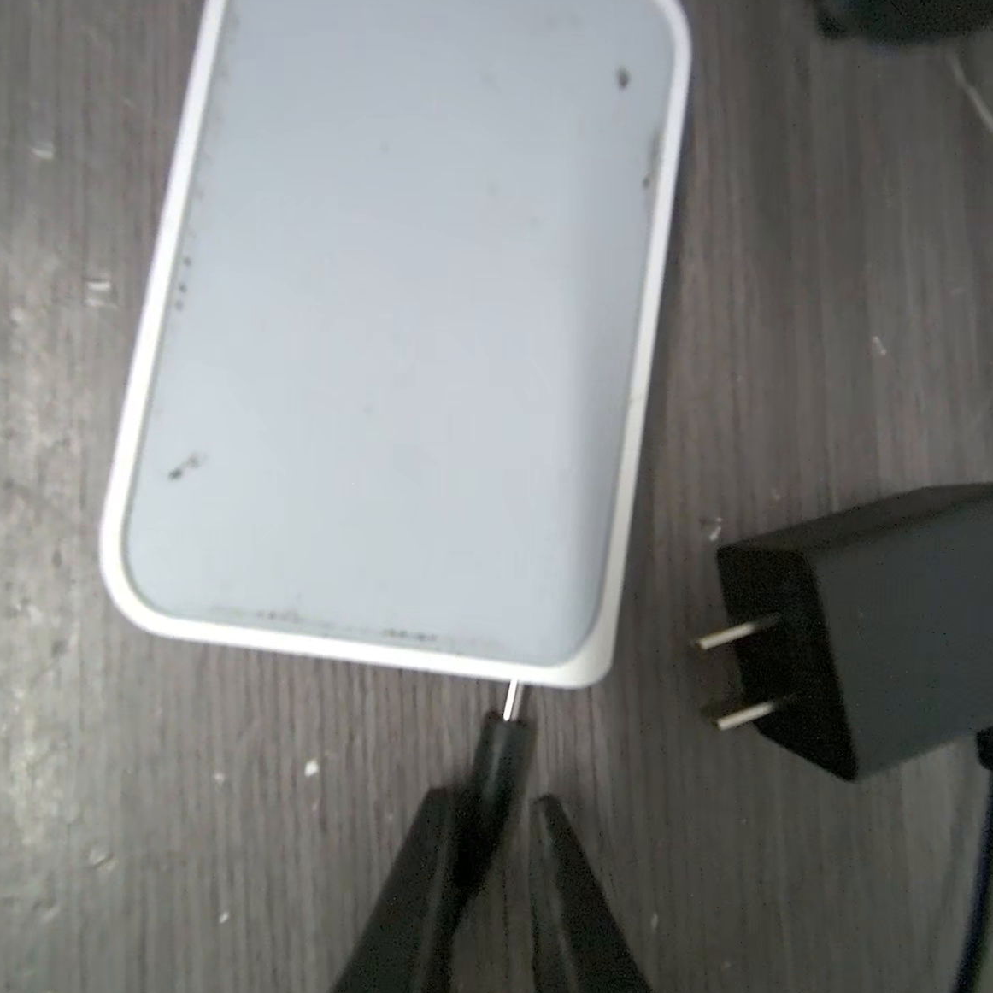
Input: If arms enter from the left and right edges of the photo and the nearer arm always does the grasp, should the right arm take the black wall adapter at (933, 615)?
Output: yes
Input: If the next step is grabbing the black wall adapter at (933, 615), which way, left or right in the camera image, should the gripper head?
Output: right
